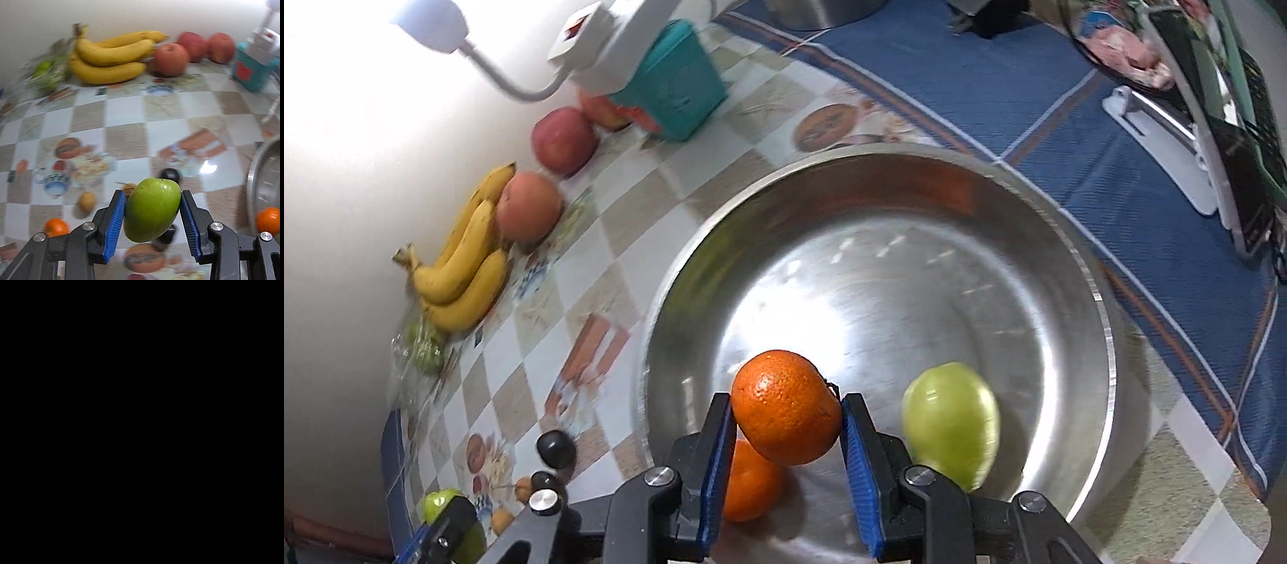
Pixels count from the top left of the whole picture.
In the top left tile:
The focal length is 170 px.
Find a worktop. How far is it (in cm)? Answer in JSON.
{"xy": [174, 109], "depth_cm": 27.8}
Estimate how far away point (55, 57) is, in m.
0.348
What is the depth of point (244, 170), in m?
0.222
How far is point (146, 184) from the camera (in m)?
0.109
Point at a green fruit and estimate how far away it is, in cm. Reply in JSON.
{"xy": [152, 209], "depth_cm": 10.0}
